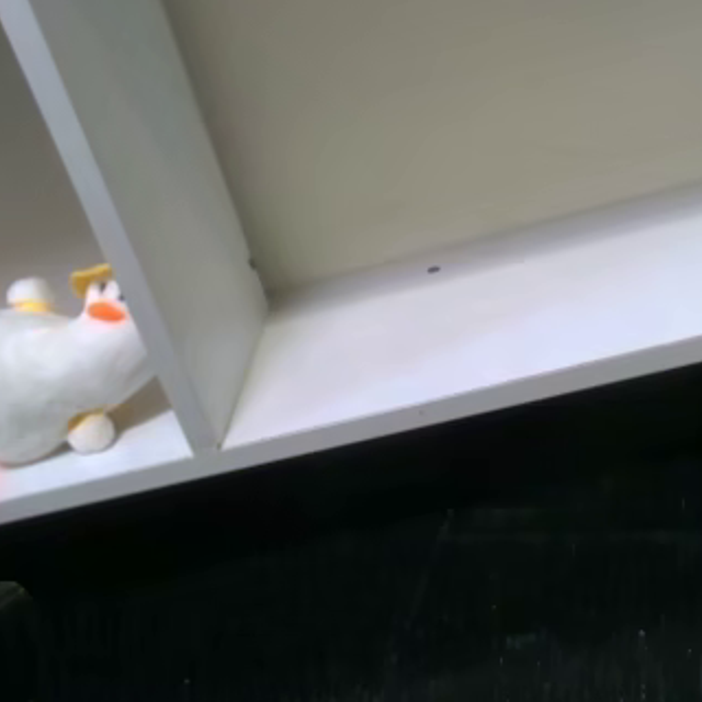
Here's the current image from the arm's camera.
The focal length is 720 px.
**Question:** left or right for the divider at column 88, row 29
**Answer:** Going by the photo, left.

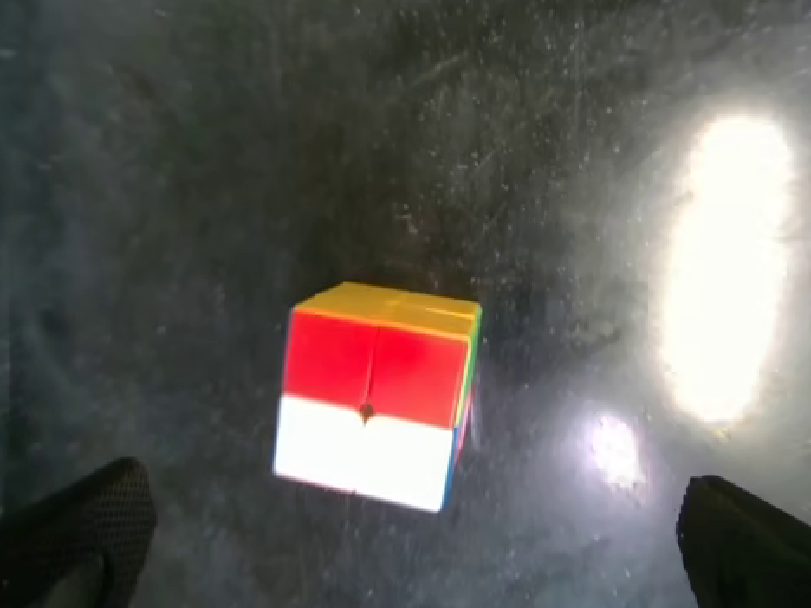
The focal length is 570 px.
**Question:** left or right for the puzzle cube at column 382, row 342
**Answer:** Going by the photo, left.

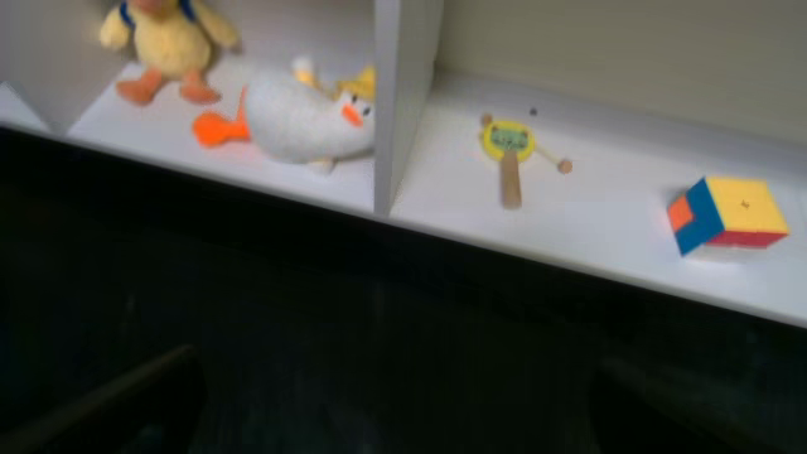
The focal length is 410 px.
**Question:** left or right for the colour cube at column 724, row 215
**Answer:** Going by the photo, right.

